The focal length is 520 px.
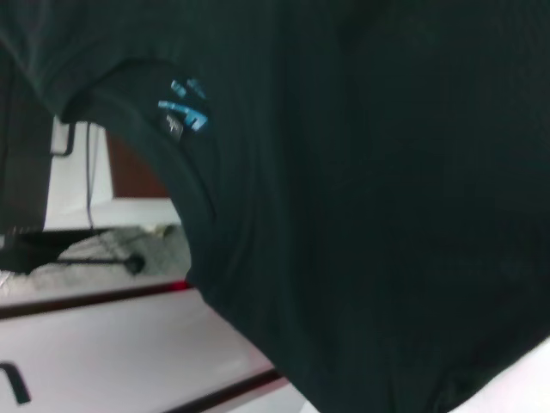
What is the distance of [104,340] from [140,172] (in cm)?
22.4

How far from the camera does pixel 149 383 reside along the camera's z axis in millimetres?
578

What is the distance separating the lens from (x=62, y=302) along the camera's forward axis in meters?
0.67

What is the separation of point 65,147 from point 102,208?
0.241ft

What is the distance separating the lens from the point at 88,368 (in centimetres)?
57.8

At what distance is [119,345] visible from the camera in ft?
2.03

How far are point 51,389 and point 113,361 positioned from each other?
0.07 m

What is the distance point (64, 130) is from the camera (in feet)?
1.76

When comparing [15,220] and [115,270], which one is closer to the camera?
[15,220]

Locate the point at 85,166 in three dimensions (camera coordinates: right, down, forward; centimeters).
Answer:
(-19.7, -4.1, 52.9)

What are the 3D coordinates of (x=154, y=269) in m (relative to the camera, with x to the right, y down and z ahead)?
(-0.205, 0.101, 0.851)

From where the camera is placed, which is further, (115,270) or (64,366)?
(115,270)

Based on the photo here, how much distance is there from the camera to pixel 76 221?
56.1 cm

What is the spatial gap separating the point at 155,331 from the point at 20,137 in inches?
10.99

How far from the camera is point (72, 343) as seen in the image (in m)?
0.60

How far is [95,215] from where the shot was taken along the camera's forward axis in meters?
0.55

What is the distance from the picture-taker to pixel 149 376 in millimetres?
587

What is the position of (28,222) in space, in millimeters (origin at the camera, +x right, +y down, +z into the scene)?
(-257, 15, 538)

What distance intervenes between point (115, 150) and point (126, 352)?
248 mm

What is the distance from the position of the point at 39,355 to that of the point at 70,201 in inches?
7.00
